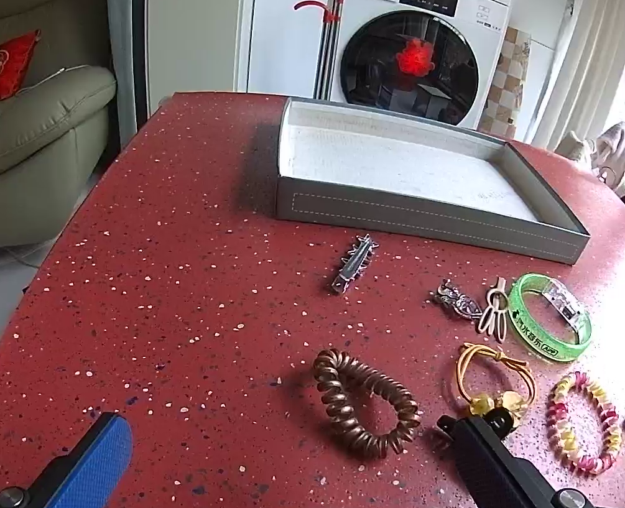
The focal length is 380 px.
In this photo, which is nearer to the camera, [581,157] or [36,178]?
[36,178]

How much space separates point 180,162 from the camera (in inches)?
13.89

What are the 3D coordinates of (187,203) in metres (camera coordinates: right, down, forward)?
(-0.100, -0.042, 0.296)

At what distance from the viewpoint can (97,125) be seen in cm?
92.8

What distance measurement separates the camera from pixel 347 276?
0.238 m

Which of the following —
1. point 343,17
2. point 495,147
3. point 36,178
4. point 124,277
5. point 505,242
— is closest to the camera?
point 124,277

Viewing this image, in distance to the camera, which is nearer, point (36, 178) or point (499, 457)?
point (499, 457)

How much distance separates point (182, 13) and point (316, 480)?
1075 millimetres

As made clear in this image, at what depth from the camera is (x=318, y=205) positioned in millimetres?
279

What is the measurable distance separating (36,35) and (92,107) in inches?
23.42

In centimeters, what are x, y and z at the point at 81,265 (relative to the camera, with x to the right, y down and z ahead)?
(-15.7, 0.4, 22.9)

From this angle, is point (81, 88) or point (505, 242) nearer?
point (505, 242)

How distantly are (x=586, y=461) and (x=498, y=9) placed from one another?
1.409 meters

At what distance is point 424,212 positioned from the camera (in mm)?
282

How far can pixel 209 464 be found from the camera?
14.5 centimetres

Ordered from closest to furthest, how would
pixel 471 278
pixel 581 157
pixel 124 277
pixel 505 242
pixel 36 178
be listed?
pixel 124 277, pixel 471 278, pixel 505 242, pixel 36 178, pixel 581 157

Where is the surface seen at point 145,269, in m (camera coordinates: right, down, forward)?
(-0.109, 0.008, 0.234)

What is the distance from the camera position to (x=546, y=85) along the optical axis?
1342 mm

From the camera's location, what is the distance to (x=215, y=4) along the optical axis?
2.723ft

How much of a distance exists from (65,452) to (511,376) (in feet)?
0.818

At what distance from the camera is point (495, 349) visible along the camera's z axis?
8.64 inches

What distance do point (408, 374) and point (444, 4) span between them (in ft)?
4.291

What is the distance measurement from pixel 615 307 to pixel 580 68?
1187 mm
